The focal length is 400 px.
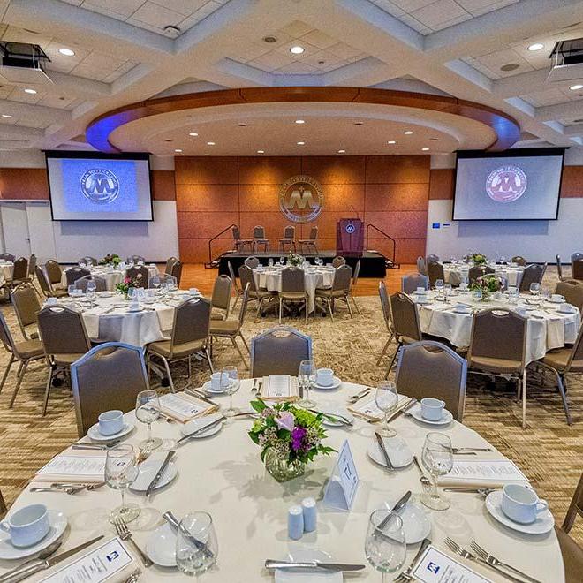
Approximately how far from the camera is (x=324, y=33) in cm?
505

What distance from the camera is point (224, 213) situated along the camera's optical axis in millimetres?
14070

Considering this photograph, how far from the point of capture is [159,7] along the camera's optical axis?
4.55m

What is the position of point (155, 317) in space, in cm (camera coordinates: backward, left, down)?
(-419, 143, 27)

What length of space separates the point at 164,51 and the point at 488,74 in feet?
17.2

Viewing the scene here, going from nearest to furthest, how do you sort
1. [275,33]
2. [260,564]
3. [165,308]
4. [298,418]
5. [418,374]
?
[260,564]
[298,418]
[418,374]
[165,308]
[275,33]

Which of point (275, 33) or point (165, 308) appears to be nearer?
point (165, 308)

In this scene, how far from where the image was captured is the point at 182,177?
13.9m

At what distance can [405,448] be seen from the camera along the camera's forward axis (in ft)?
5.43

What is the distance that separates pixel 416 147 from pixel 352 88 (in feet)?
18.9

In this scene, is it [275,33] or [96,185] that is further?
[96,185]

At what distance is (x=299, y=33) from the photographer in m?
5.29

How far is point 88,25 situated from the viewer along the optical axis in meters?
4.62

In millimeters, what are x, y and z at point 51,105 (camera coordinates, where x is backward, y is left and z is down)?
(-8688, 5201, -4032)

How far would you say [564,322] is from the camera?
151 inches

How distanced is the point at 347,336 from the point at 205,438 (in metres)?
4.47

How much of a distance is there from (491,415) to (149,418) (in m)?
3.18

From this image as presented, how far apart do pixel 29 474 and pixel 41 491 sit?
5.95 feet

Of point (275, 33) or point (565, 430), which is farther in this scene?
point (275, 33)

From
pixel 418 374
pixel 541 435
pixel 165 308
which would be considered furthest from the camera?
pixel 165 308

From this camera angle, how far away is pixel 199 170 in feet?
45.3

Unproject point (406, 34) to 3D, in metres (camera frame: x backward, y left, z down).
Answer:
(-5.07, -1.46, -3.26)

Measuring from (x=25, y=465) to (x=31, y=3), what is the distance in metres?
4.53
